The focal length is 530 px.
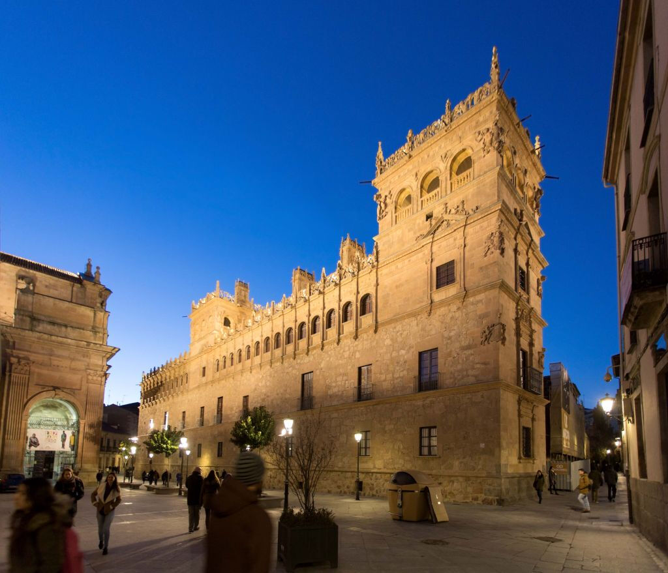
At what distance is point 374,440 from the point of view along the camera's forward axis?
1080 inches

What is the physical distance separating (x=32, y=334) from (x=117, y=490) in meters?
25.1

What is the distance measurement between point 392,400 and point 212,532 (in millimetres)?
23985

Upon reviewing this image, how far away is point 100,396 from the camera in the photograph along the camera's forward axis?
3409 cm

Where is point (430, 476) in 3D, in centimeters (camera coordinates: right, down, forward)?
(438, 859, 2381)

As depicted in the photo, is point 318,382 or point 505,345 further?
point 318,382

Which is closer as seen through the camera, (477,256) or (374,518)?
(374,518)

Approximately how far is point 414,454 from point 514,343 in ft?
23.0

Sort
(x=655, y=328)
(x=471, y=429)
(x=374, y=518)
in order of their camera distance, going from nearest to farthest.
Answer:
(x=655, y=328) → (x=374, y=518) → (x=471, y=429)

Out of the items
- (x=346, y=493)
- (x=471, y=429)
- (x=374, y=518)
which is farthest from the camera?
(x=346, y=493)

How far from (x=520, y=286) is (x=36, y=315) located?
28.6 meters

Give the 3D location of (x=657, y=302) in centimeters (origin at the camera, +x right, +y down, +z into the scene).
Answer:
(558, 27, 906)

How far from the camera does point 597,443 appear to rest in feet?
251

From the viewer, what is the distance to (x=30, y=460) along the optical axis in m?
30.7

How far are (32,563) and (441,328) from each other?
74.9ft

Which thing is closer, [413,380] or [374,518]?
[374,518]

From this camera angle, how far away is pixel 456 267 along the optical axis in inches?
995

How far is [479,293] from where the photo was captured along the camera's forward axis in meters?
23.8

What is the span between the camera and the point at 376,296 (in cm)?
2964

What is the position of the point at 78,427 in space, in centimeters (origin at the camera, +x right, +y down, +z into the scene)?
(-1586, 879, 3269)

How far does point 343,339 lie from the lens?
31.6m

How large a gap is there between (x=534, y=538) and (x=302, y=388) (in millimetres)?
22450

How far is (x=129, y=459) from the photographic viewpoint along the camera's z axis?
217 ft
